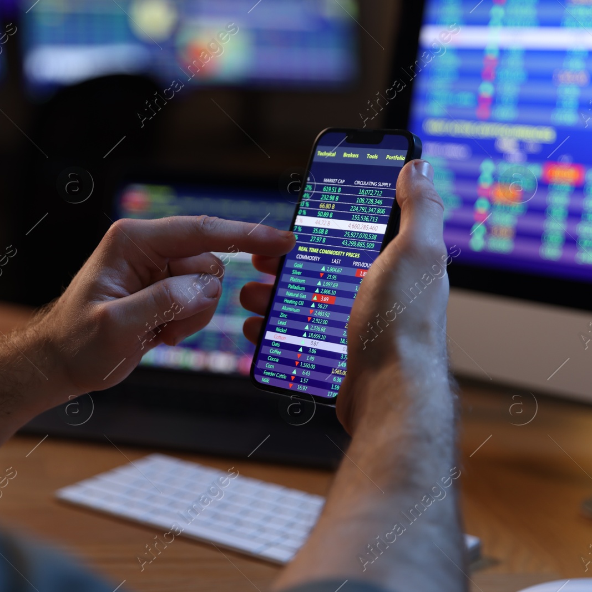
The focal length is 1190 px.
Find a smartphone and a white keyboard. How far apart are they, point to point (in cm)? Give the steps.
Smartphone: at (330, 258), depth ~ 63.4 cm
White keyboard: at (209, 504), depth ~ 70.3 cm
Offset in the image plane ~ 15.7 cm
Depth offset = 70.3 - 63.4 = 6.9 cm
Distance = sqrt(offset in the image plane**2 + depth offset**2) = sqrt(15.7**2 + 6.9**2) = 17.1 cm
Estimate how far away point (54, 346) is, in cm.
66.7
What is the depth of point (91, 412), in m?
0.851
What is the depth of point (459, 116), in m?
0.777
